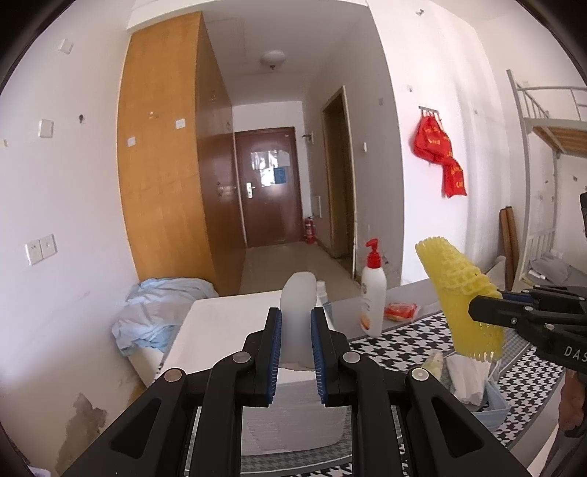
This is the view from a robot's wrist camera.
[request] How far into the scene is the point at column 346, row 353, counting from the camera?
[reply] That's 80mm.
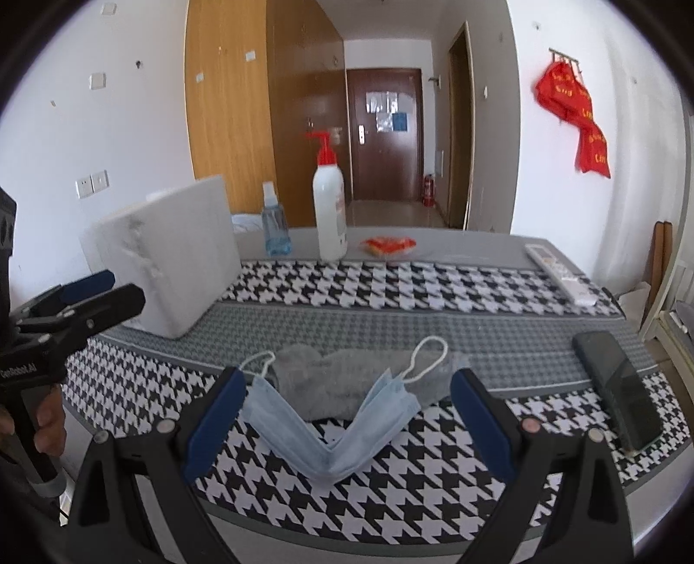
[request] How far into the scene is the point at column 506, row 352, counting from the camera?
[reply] That's 224mm.
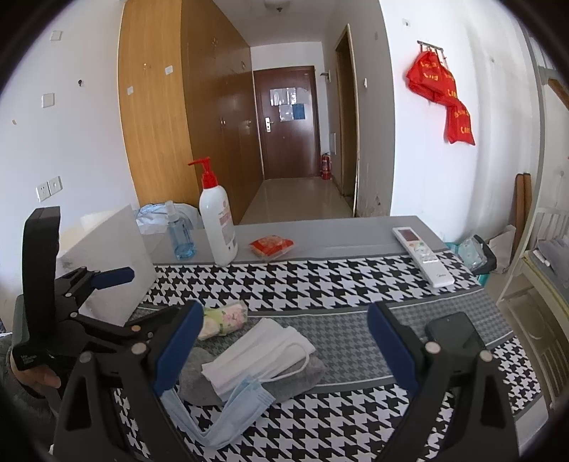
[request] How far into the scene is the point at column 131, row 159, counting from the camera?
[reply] That's 1243mm.
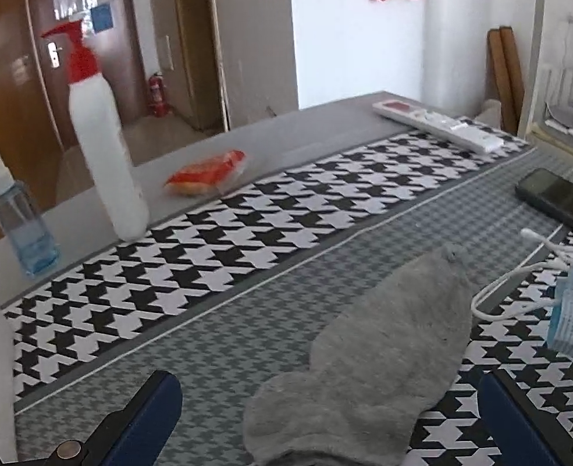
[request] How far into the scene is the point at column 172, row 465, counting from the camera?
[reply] That's 141mm.
